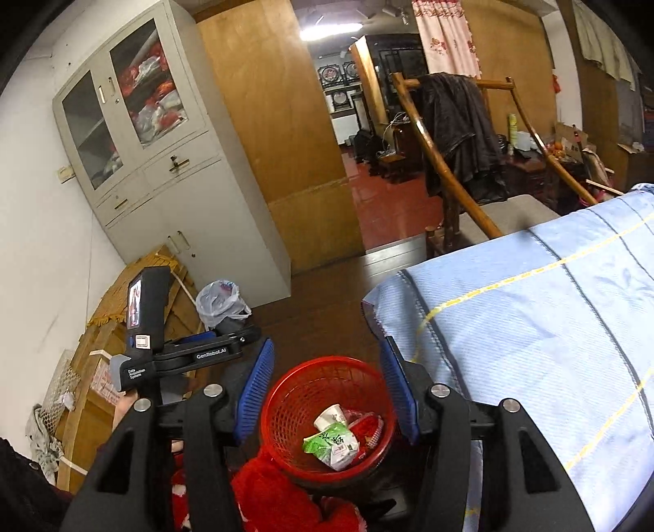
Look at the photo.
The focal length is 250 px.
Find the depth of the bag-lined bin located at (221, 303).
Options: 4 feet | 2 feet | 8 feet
4 feet

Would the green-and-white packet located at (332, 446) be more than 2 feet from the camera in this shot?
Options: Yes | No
No

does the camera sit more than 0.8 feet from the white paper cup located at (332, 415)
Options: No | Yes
Yes

